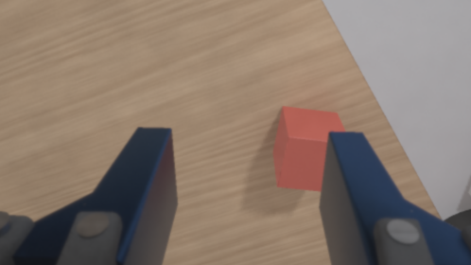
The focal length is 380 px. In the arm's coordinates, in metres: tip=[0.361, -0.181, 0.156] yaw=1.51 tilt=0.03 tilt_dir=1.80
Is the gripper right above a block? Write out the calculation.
Block: pixel (303, 147)
Going straight down, the gripper lands at: (245, 12)
Gap right in the image: about 0.035 m
Gap up in the image: about -0.073 m
Image right, in the arm's axes = (cos(yaw), sin(yaw)) = (cos(1.51), sin(1.51)) = (0.061, 0.998)
Image up, in the arm's axes = (-sin(yaw), cos(yaw)) = (-0.998, 0.061)
Move = gap right * image right + gap up * image up = 0.035 * (0.061, 0.998) + (-0.073) * (-0.998, 0.061) = (0.075, 0.030) m
New position = tip + move = (0.361, -0.181) + (0.075, 0.030) = (0.436, -0.151) m
Distance to move = sqrt(0.075^2 + 0.030^2) = 0.081 m
Lined up (within 0.02 m)? 0.081 >= 0.02, so no
